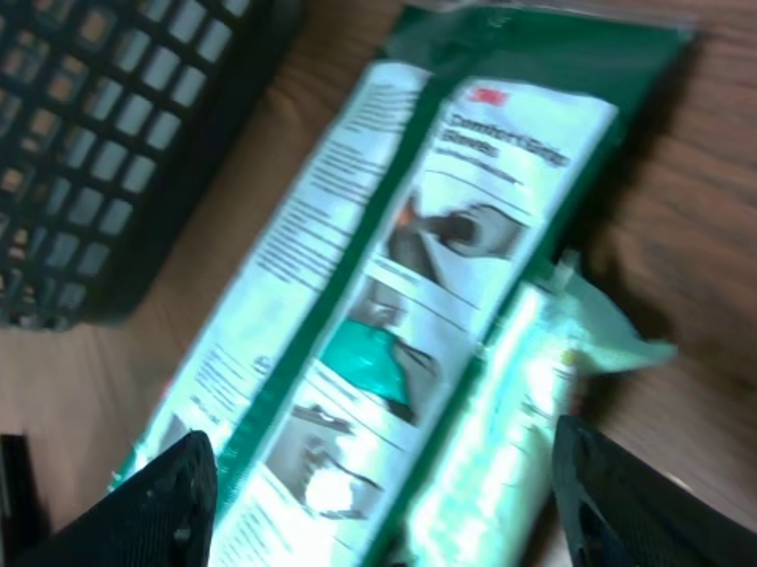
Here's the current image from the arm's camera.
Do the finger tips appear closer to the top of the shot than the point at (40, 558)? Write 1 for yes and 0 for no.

1

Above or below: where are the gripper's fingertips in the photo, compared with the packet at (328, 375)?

below

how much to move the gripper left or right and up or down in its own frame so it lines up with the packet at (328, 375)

left by 17 mm, then down by 43 mm

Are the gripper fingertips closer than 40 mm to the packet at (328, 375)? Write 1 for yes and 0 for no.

0

